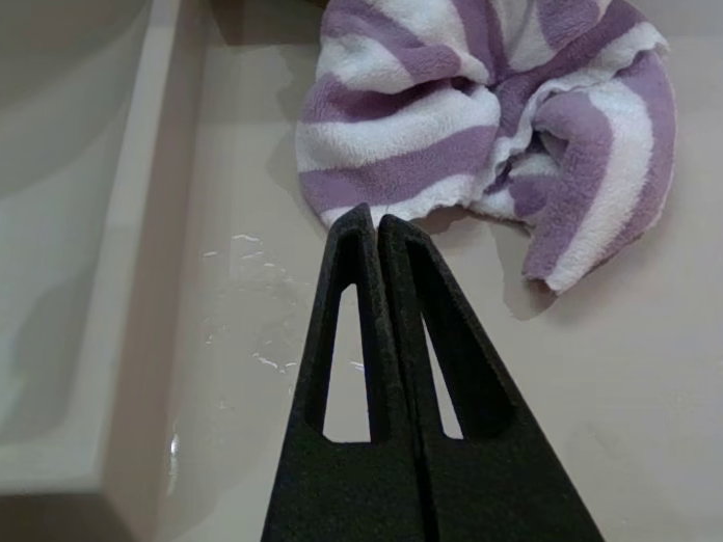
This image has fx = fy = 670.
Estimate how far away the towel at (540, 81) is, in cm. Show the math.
Actual size ≈ 16.6 cm
Edge pixels: (321, 35), (674, 110)
Size in pixels = √((674 - 321)² + (110 - 35)²) = 361 px
Distance = focal length · actual size / size in pixels = 670 · 16.6 / 361 = 30.8 cm
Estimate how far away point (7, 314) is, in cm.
32.7
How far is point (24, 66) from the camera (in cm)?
40.7
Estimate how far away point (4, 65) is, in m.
0.407
